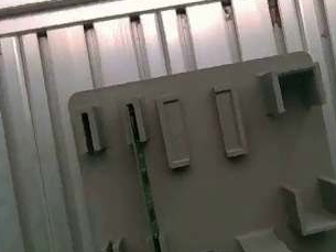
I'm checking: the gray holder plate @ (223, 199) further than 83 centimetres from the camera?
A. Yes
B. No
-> B
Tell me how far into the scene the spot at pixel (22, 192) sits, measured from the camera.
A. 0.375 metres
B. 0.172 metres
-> A
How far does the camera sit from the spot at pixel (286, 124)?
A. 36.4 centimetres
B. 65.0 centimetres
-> A
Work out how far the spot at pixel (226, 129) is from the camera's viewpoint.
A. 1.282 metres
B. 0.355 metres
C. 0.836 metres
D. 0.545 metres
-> B
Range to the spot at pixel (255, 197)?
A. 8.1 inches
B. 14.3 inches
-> B
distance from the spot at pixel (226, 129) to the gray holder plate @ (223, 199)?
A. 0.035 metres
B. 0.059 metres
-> B
